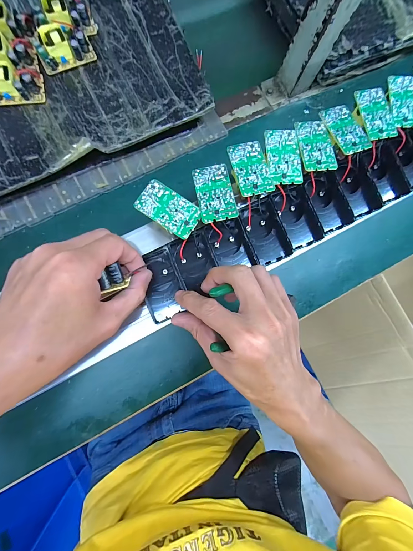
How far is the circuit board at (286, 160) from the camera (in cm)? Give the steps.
Endpoints: (279, 129), (286, 185)
Real size ≈ 6.1 cm
Size in pixels = √((286 − 279)² + (185 − 129)²) = 56 px
Focal length ≈ 240 px
Distance from the camera = focal length × real size / size in pixels = 240 × 6.1 / 56 = 26.1 cm
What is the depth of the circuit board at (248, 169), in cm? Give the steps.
Endpoints: (242, 143), (260, 194)
Real size ≈ 5.9 cm
Size in pixels = √((260 − 242)² + (194 − 143)²) = 54 px
Distance from the camera = focal length × real size / size in pixels = 240 × 5.9 / 54 = 26.2 cm
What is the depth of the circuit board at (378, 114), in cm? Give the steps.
Endpoints: (367, 89), (384, 139)
Real size ≈ 6.2 cm
Size in pixels = √((384 − 367)² + (139 − 89)²) = 53 px
Distance from the camera = focal length × real size / size in pixels = 240 × 6.2 / 53 = 28.1 cm
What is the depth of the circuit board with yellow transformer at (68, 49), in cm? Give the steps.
Endpoints: (37, 54), (87, 37)
Real size ≈ 6.4 cm
Size in pixels = √((87 − 37)² + (54 − 37)²) = 53 px
Distance from the camera = focal length × real size / size in pixels = 240 × 6.4 / 53 = 29.0 cm
